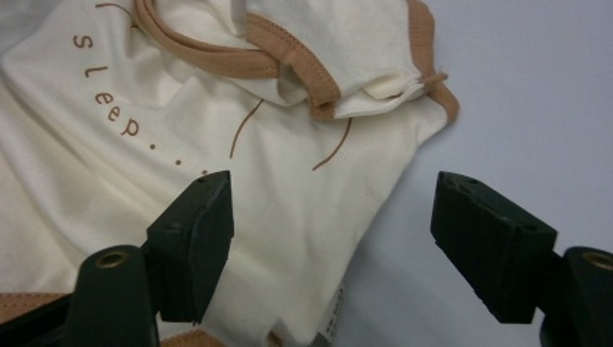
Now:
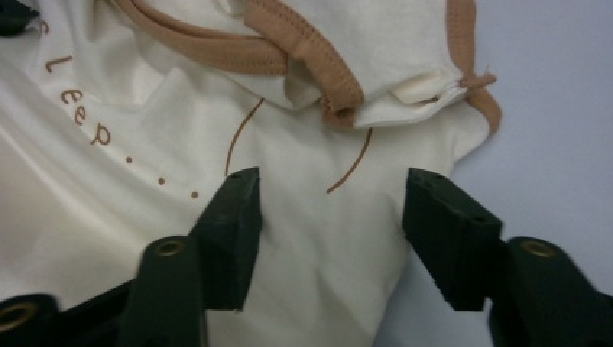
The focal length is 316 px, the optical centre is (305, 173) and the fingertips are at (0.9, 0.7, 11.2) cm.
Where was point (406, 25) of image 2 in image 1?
[376, 38]
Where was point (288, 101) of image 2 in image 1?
[281, 99]
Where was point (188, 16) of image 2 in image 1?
[203, 37]
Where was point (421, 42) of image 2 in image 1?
[388, 50]
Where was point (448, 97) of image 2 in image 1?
[409, 92]
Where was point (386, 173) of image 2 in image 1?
[363, 154]
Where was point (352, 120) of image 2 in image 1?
[332, 113]
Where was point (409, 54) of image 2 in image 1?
[378, 60]
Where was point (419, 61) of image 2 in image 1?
[387, 65]
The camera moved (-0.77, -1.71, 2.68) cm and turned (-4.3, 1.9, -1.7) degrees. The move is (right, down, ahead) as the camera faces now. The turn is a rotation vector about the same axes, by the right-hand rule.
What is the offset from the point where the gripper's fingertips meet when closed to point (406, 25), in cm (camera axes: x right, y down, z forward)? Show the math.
In image 1: (376, 38)
Lens distortion: small
Corrected for the turn = (376, 38) rotated by (4.3, -1.9, 1.7) degrees = (372, 12)
Shift in x = 372 - 406 = -34 px
Pixels from centre = 372 - 305 = 67 px
Depth = (focal length * move right - pixels from centre * move ahead) / shift = (316 * (-0.77) - 67 * 2.68) / (-34) = (-243.32 - 179.56) / (-34) = -422.88 / (-34) = 12.4 cm
Right of the camera = (x - centre x) * depth / focal length = (406 - 305) * 12.4 / 316 = 4.0 cm
Down from the camera = (y - centre y) * depth / focal length = (25 - 173) * 12.4 / 316 = -5.8 cm
From the fingertips = (right, down, depth) - fingertips = (4.0, -5.8, 12.4) - (0.9, 0.7, 11.2) = (3.1, -6.5, 1.2) cm
Between the fingers? no
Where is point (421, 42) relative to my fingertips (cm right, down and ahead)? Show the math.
In image 1: (388, 50)
Lens distortion: small
Corrected for the turn = (388, 50) rotated by (4.3, -1.9, 1.7) degrees = (383, 25)
Shift in x = 383 - 421 = -38 px
Pixels from centre = 383 - 305 = 78 px
Depth = (focal length * move right - pixels from centre * move ahead) / shift = (316 * (-0.77) - 78 * 2.68) / (-38) = (-243.32 - 209.04) / (-38) = -452.36 / (-38) = 11.9 cm
Right of the camera = (x - centre x) * depth / focal length = (421 - 305) * 11.9 / 316 = 4.4 cm
Down from the camera = (y - centre y) * depth / focal length = (42 - 173) * 11.9 / 316 = -4.9 cm
From the fingertips = (right, down, depth) - fingertips = (4.4, -4.9, 11.9) - (0.9, 0.7, 11.2) = (3.5, -5.6, 0.7) cm
Between the fingers? no
